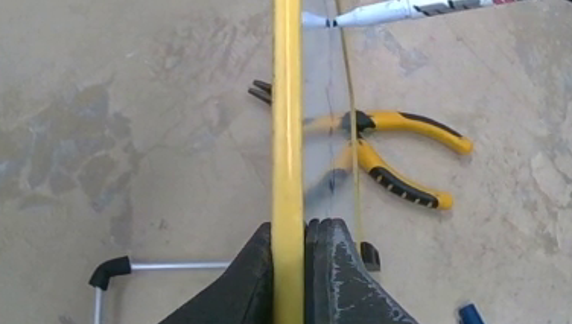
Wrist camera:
Query: Which is at a greater distance from the camera, the spot at x=359, y=31 or the spot at x=210, y=320?
Result: Between the spot at x=359, y=31 and the spot at x=210, y=320, the more distant from the lens is the spot at x=359, y=31.
Query: What's the depth of the spot at x=198, y=235 in this frame?
Result: The estimated depth of the spot at x=198, y=235 from the camera is 42.3 centimetres.
Query: Give the depth of the spot at x=69, y=216 relative to the camera.
Result: Looking through the camera, the spot at x=69, y=216 is about 41.8 centimetres away.
Query: How far back from the lens is the spot at x=378, y=294?
Result: The spot at x=378, y=294 appears at a camera distance of 9.8 centimetres.
Query: How far is it from the spot at x=210, y=320 over to the spot at x=198, y=235?
Result: A string stretched from the spot at x=210, y=320 to the spot at x=198, y=235 would measure 33.8 centimetres.
Query: Compute the norm of the vector from the spot at x=378, y=294 to the spot at x=359, y=31.
Result: In the real scene, the spot at x=378, y=294 and the spot at x=359, y=31 are separated by 42.5 centimetres, point to point.
Query: Please report the distance between the lens and the spot at x=443, y=254.
Result: The spot at x=443, y=254 has a depth from the camera of 43.9 centimetres.
